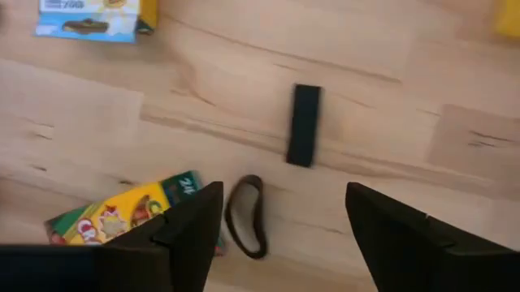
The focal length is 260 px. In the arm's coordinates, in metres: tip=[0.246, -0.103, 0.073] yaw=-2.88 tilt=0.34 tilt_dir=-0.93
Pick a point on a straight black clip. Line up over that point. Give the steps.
Straight black clip: at (305, 125)
Where the gripper would land: (289, 166)
Gap right in the image ≈ 0.010 m
Gap up in the image ≈ 0.031 m
Image right, in the arm's axes = (cos(yaw), sin(yaw)) = (cos(-2.88), sin(-2.88)) = (-0.966, -0.259)
Image up, in the arm's axes = (-sin(yaw), cos(yaw)) = (0.259, -0.966)
Move = gap right × image right + gap up × image up = 0.010 × (-0.966, -0.259) + 0.031 × (0.259, -0.966) = (-0.002, -0.033) m
New position = tip + move = (0.246, -0.103) + (-0.002, -0.033) = (0.244, -0.136) m
Distance to move = √((-0.002)² + (-0.033)²) = 0.033 m
Already lined up (within 0.02 m)? 0.033 ≥ 0.02, so no
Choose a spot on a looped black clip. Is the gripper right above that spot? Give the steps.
Looped black clip: at (248, 214)
Where the gripper would land: (289, 166)
Gap right in the image ≈ -0.032 m
Gap up in the image ≈ -0.037 m
Image right, in the arm's axes = (cos(yaw), sin(yaw)) = (cos(-2.88), sin(-2.88)) = (-0.966, -0.259)
Image up, in the arm's axes = (-sin(yaw), cos(yaw)) = (0.259, -0.966)
Move = gap right × image right + gap up × image up = -0.032 × (-0.966, -0.259) + (-0.037) × (0.259, -0.966) = (0.021, 0.044) m
New position = tip + move = (0.246, -0.103) + (0.021, 0.044) = (0.267, -0.059) m
Distance to move = √(0.021² + 0.044²) = 0.049 m
Lined up (within 0.02 m)? 0.049 ≥ 0.02, so no
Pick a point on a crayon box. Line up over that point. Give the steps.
Crayon box: at (123, 214)
Where the gripper would land: (289, 166)
Gap right in the image ≈ -0.116 m
Gap up in the image ≈ -0.032 m
Image right, in the arm's axes = (cos(yaw), sin(yaw)) = (cos(-2.88), sin(-2.88)) = (-0.966, -0.259)
Image up, in the arm's axes = (-sin(yaw), cos(yaw)) = (0.259, -0.966)
Move = gap right × image right + gap up × image up = -0.116 × (-0.966, -0.259) + (-0.032) × (0.259, -0.966) = (0.104, 0.061) m
New position = tip + move = (0.246, -0.103) + (0.104, 0.061) = (0.350, -0.042) m
Distance to move = √(0.104² + 0.061²) = 0.121 m
Already lined up (within 0.02 m)? 0.121 ≥ 0.02, so no
